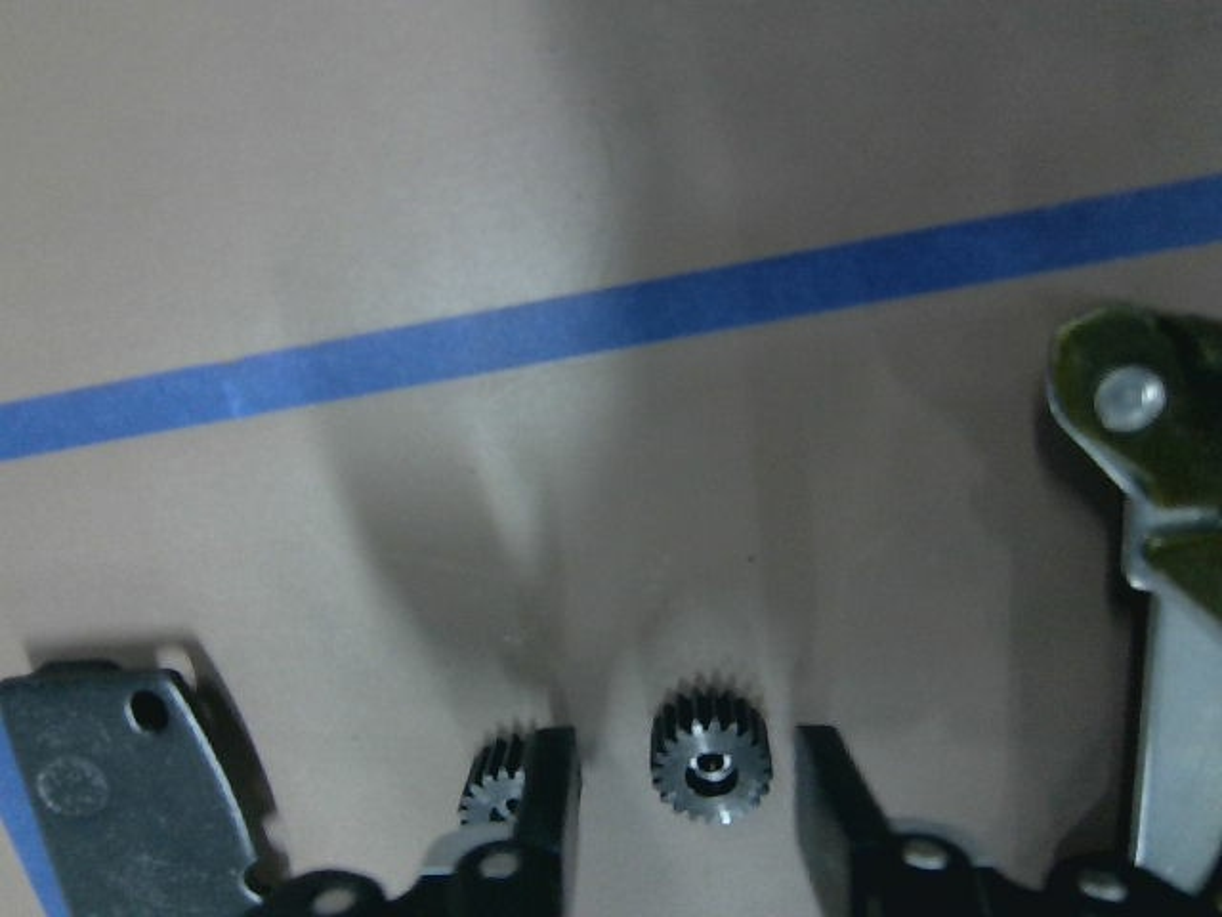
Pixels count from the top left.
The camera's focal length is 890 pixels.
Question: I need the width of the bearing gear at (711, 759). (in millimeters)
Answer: 21 millimeters

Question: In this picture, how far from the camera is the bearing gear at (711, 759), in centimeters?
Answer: 16.1 centimeters

